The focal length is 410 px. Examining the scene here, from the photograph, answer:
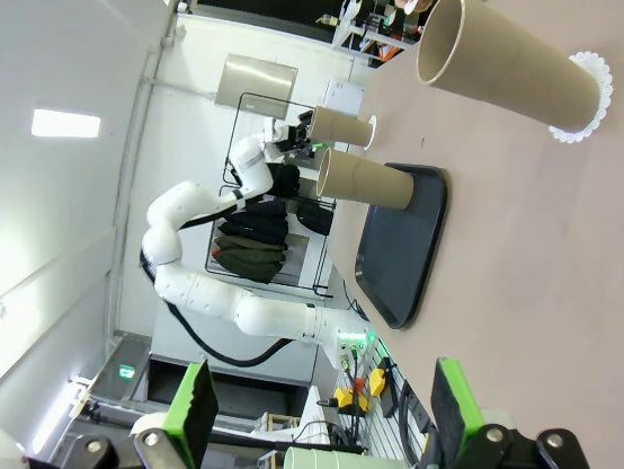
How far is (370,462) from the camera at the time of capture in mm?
749

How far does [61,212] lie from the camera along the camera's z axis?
9.201ft

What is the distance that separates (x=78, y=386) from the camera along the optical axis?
3.366m

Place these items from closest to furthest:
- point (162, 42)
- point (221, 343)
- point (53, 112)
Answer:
point (53, 112) → point (162, 42) → point (221, 343)

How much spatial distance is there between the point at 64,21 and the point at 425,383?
290.4 centimetres

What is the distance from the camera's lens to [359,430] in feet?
3.413

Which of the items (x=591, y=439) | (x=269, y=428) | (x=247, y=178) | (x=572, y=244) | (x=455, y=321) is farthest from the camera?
(x=269, y=428)

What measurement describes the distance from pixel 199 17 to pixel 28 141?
2550 mm

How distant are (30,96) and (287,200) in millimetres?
2899

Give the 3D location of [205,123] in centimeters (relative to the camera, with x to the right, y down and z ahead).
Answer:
(-113.8, -119.8, 418.8)

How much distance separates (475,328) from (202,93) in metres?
4.265

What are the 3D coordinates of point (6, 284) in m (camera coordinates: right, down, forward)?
(-2.032, 0.303, 2.162)

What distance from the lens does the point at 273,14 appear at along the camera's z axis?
4.124 metres

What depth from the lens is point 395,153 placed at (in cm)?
83.5

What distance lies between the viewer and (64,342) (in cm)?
323.2

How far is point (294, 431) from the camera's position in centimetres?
142.1

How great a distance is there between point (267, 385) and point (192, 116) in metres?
3.485

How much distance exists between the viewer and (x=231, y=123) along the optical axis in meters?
4.218

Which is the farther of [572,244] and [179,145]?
[179,145]

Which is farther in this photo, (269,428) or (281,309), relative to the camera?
(269,428)

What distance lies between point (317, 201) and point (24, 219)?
2966 mm

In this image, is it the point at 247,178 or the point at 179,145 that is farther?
the point at 179,145

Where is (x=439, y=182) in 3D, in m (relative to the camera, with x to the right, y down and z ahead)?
(0.188, -0.078, 0.581)
